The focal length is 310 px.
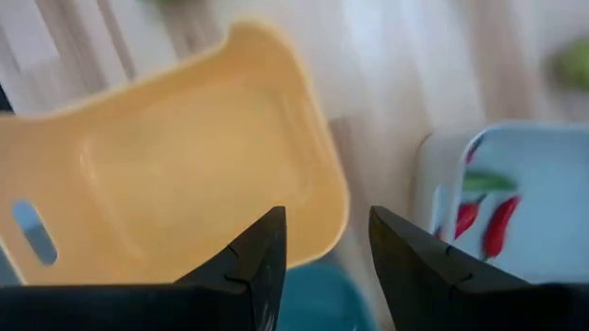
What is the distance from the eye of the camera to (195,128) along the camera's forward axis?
0.25 metres

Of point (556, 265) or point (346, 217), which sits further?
point (556, 265)

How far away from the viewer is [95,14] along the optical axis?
23.6 centimetres

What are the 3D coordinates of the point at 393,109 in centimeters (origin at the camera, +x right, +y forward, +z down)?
(7.9, 24.6, -4.4)

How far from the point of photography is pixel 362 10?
0.767ft

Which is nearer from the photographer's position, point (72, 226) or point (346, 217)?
point (346, 217)

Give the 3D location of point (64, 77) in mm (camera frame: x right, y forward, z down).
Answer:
(-181, 245, -69)

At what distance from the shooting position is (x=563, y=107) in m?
0.24

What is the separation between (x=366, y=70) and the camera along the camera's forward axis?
0.24 metres

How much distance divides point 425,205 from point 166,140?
20.4 centimetres

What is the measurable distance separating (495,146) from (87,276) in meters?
0.33

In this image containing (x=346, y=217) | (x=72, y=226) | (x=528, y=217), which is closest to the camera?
(x=346, y=217)

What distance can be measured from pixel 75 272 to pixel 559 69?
1.286 feet

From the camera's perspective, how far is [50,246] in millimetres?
218

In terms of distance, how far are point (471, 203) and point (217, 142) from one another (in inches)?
8.49

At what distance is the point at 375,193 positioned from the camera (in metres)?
0.26

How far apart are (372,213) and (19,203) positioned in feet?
0.76

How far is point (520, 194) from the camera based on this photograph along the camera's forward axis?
0.838 feet

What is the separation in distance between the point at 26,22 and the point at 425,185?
32.4 centimetres

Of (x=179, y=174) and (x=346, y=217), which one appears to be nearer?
(x=346, y=217)

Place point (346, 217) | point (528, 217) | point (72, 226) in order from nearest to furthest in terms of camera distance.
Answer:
point (346, 217) → point (72, 226) → point (528, 217)

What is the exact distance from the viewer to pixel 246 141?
24.9 cm

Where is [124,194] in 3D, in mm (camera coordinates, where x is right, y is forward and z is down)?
(-140, 256, 24)
